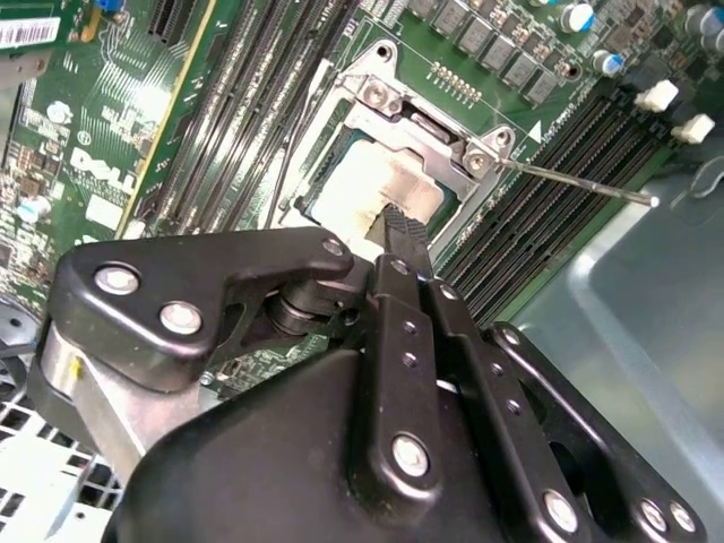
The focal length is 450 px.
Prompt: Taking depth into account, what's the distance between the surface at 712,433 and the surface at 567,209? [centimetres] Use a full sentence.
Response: The surface at 712,433 and the surface at 567,209 sit about 9.6 centimeters from each other.

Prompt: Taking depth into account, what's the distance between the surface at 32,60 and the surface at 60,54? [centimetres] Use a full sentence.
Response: The surface at 32,60 and the surface at 60,54 sit about 3.1 centimeters from each other.

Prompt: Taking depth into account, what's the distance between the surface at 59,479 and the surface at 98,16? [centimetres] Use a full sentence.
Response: The surface at 59,479 and the surface at 98,16 sit about 22.1 centimeters from each other.

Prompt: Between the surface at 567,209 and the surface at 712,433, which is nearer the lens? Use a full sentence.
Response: Depth-wise, of the surface at 712,433 and the surface at 567,209, the nearer is the surface at 712,433.

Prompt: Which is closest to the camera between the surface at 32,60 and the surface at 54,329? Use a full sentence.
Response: Between the surface at 54,329 and the surface at 32,60, the nearer to the camera turns out to be the surface at 54,329.

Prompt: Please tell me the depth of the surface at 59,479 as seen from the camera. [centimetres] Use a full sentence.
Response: Seen from the camera, the surface at 59,479 lies at a depth of 23.0 centimeters.

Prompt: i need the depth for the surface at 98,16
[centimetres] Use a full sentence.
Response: The distance from the camera to the surface at 98,16 is 14.7 centimeters.

